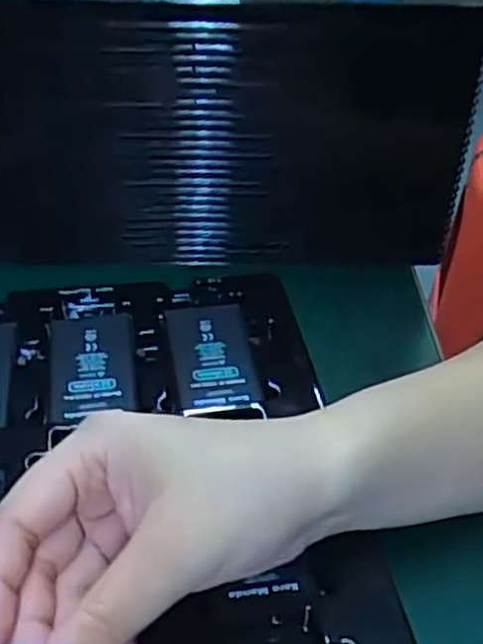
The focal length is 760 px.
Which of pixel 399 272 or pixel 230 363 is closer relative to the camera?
pixel 230 363

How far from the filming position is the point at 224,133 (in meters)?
0.439

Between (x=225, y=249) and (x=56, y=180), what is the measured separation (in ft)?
0.367

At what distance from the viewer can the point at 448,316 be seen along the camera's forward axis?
1118mm

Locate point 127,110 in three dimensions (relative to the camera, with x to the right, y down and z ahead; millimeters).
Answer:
(-64, -119, 429)

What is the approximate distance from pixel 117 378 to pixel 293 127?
0.176 meters

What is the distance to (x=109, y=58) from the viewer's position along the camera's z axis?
1.347ft

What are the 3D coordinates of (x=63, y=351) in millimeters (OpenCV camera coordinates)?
(-95, 16, 406)

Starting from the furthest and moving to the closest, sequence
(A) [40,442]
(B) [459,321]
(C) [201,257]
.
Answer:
1. (B) [459,321]
2. (C) [201,257]
3. (A) [40,442]

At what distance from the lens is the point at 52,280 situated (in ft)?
1.624

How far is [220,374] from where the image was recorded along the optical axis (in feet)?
1.286

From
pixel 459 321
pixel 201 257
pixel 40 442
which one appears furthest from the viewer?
pixel 459 321

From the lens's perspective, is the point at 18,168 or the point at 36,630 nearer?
the point at 36,630

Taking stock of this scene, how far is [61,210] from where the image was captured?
471 millimetres

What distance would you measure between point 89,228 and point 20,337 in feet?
0.314

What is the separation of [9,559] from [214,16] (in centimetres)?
28.6

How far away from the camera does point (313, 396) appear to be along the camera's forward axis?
0.382 metres

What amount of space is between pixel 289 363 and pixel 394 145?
6.34 inches

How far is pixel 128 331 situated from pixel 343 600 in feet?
0.627

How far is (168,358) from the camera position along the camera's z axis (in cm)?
40.6

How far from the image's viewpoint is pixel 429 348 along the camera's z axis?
49.7 cm

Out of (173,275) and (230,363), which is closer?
(230,363)

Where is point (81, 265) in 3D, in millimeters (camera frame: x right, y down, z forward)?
(-102, -36, 486)
